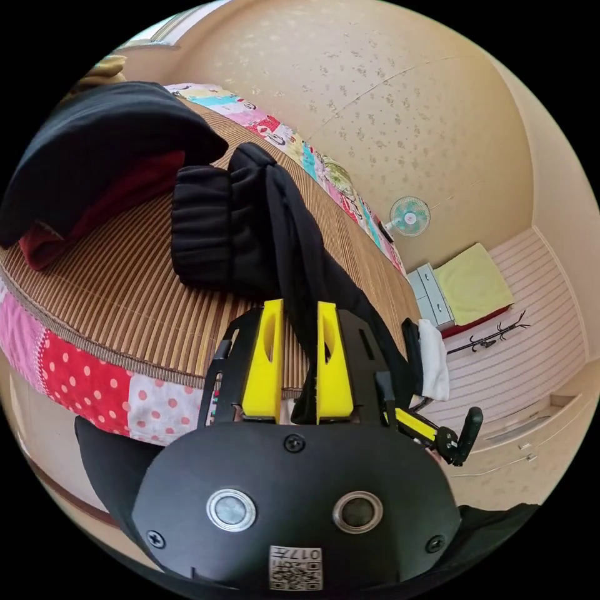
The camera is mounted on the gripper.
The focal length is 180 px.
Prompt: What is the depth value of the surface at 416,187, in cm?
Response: 151.8 centimetres

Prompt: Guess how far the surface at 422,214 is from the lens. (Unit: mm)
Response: 1459 millimetres

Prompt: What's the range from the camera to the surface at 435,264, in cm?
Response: 243.9 centimetres

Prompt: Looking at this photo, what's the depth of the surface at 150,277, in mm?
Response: 175 millimetres

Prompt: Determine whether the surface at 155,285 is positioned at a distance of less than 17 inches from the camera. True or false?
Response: True

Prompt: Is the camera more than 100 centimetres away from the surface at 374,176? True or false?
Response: True

